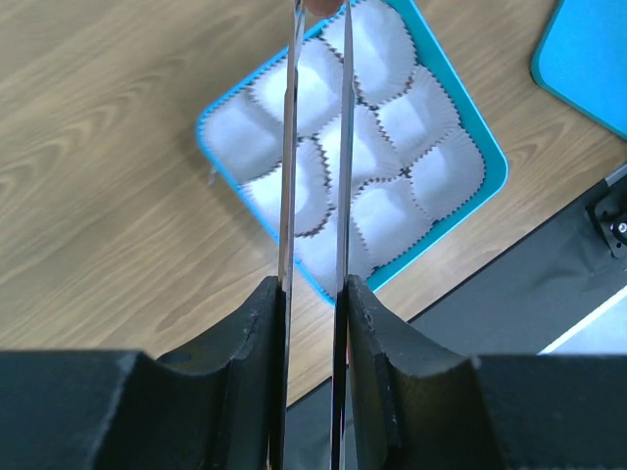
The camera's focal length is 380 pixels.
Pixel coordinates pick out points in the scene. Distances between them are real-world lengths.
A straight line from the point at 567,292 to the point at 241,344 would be 42.8 centimetres long.
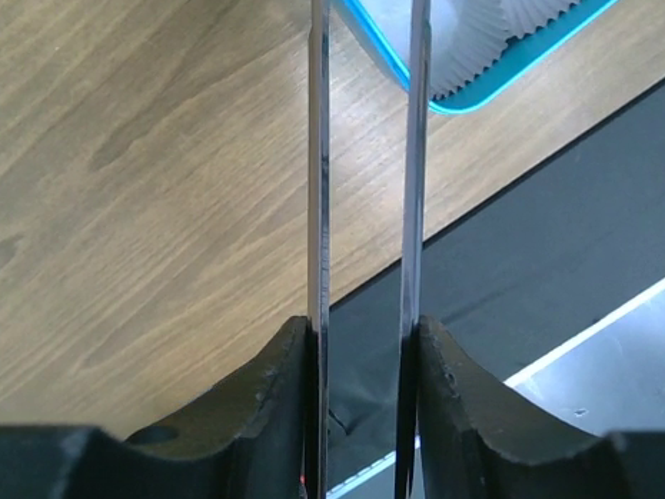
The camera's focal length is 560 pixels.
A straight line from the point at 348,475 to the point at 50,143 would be 27.0 centimetres long.
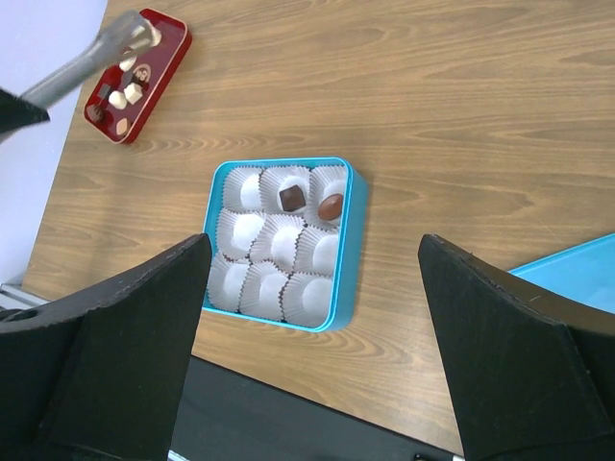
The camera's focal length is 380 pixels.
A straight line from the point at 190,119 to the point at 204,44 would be 13.7 centimetres long.
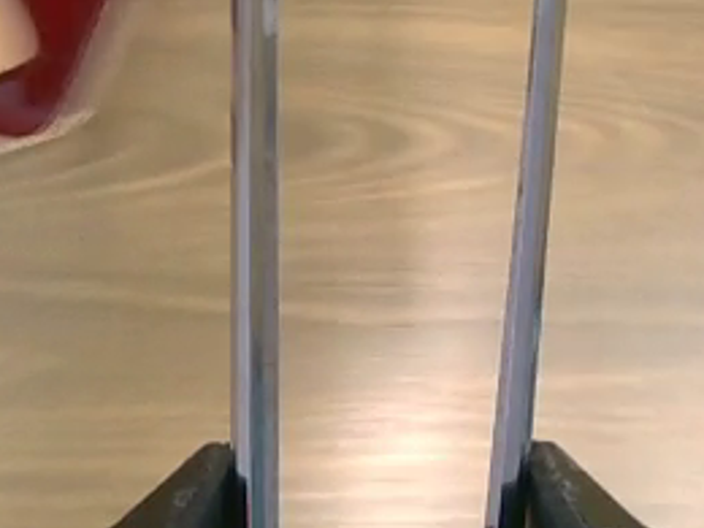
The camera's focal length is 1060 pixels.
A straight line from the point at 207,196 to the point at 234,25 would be 5.6 centimetres long.
